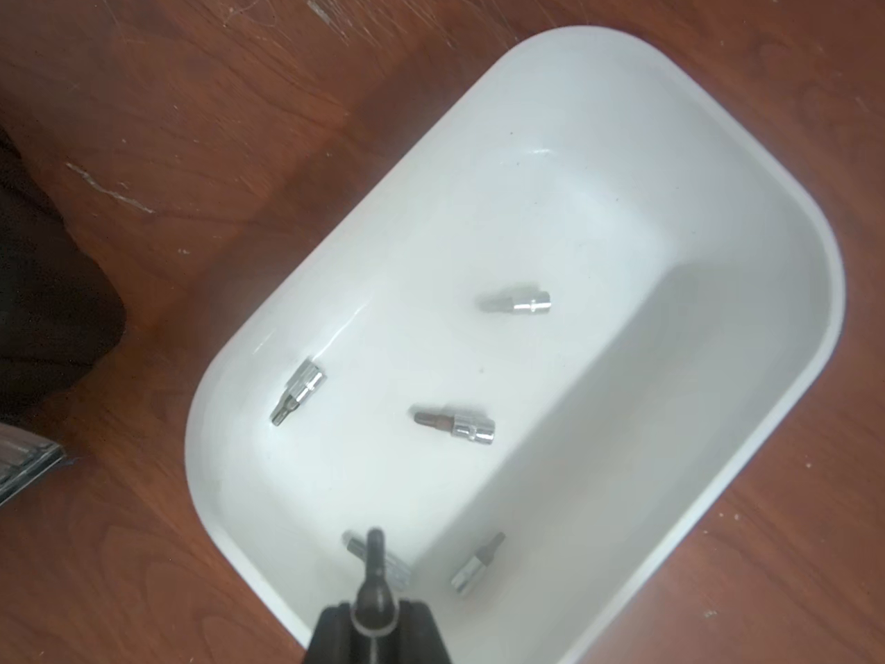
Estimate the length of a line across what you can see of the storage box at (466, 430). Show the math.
Real span: about 27.2 cm
Edge pixels: (288, 629), (740, 125)
Span in the image = sqrt((740 - 288)^2 + (629 - 125)^2) = 677 px
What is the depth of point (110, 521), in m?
0.236
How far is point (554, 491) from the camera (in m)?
0.221
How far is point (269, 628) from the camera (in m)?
0.232
